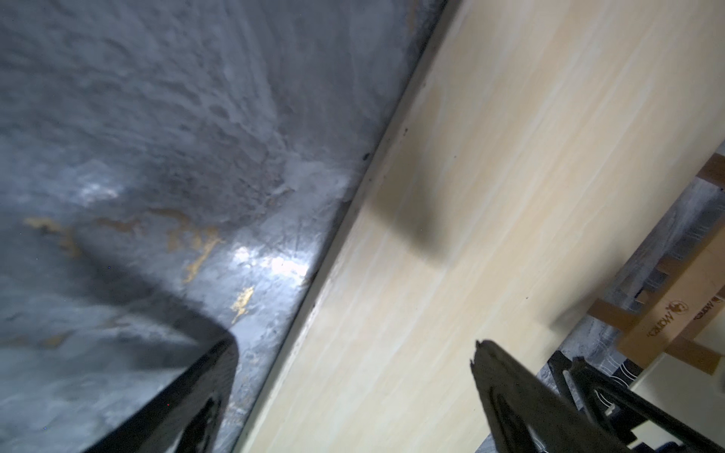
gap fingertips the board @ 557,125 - 12 centimeters.
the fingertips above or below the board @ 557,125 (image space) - Below.
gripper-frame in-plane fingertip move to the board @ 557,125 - Right by 9 centimeters and up by 7 centimeters.
